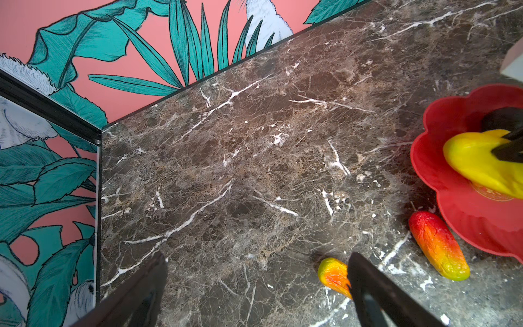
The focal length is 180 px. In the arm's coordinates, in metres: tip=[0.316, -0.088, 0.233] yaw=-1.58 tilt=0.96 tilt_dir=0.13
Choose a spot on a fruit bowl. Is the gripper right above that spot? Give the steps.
Fruit bowl: at (467, 199)
Going straight down, the gripper lands at: (284, 260)
Offset right in the picture: about 0.271 m
Offset up in the picture: about 0.074 m
Picture right, in the arm's axes = (cos(yaw), sin(yaw)) = (cos(-1.58), sin(-1.58)) = (-0.009, -1.000)
Picture up, in the arm's axes = (-sin(yaw), cos(yaw)) = (1.000, -0.009)
Move = offset right * picture right + offset up * picture up = 0.271 * (-0.009, -1.000) + 0.074 * (1.000, -0.009) = (0.072, -0.272) m
Goal = tip + move = (0.316, -0.088) + (0.072, -0.272) = (0.388, -0.360) m
Length of the move = sqrt(0.072^2 + (-0.272)^2) = 0.281 m
Lined up (within 0.02 m)? 0.281 >= 0.02, so no
